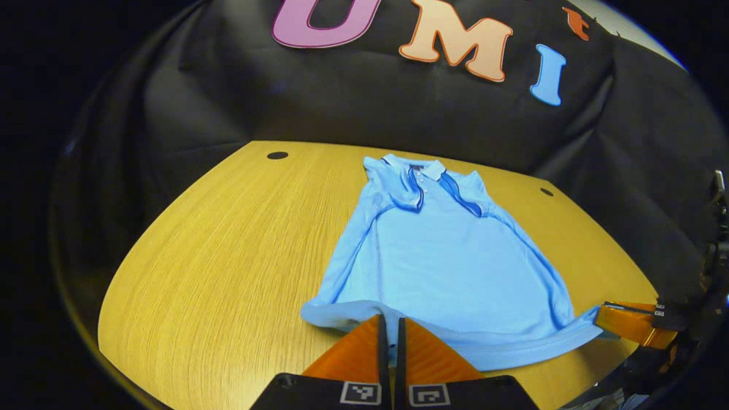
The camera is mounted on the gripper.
Could you estimate how far the shirt at (441, 266) is from the camera? No need to be exact. Use a full sentence. -> The range from the camera to the shirt at (441, 266) is 26 cm.
what is distance between the shirt at (441, 266) and the spot at (416, 218)
No need to be exact. Use a full sentence. -> As the crow flies, the shirt at (441, 266) to the spot at (416, 218) is 11 cm.
Compare the depth of the spot at (359, 109) and the table at (222, 252); which is closer to the camera? Use a full sentence. -> In this photo, of the spot at (359, 109) and the table at (222, 252), the one closer to the camera is the table at (222, 252).
Could you estimate how far the spot at (416, 218) is from the camera? No need to be exact. Use a full sentence. -> The spot at (416, 218) is at a depth of 35 cm.
How far away does the spot at (326, 345) sit from the point where this was shot? No need to be exact. Use a full sentence. -> The photo places the spot at (326, 345) at a depth of 17 cm.
How far off is the spot at (574, 114) from whoever took this picture? No need to be exact. Use a full sentence. -> Measured from the camera, the spot at (574, 114) is 55 cm away.
